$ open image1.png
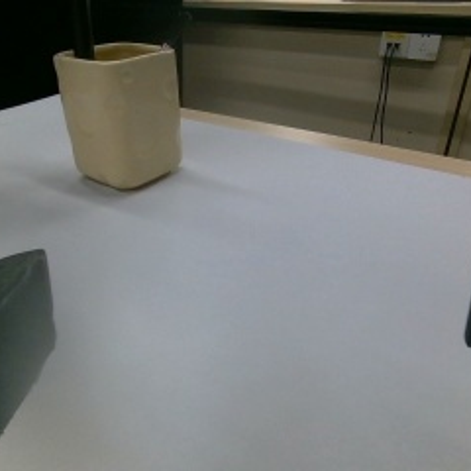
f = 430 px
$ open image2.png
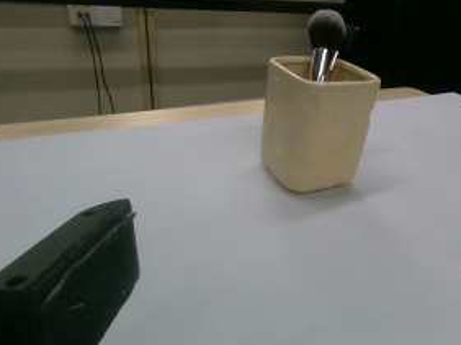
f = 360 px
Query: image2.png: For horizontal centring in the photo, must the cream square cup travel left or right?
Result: left
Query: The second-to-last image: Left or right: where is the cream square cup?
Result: left
